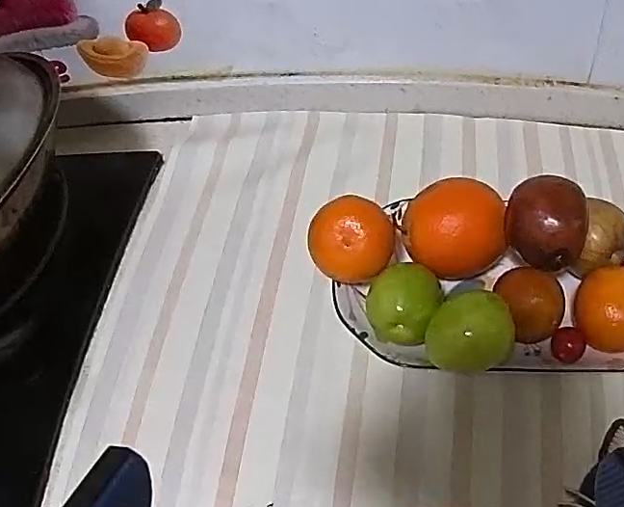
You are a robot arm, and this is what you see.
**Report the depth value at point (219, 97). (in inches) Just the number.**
24.6

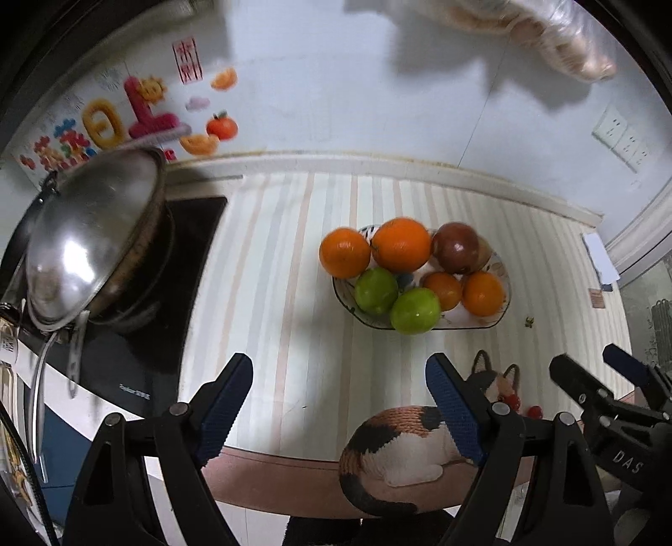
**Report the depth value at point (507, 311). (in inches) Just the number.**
14.0

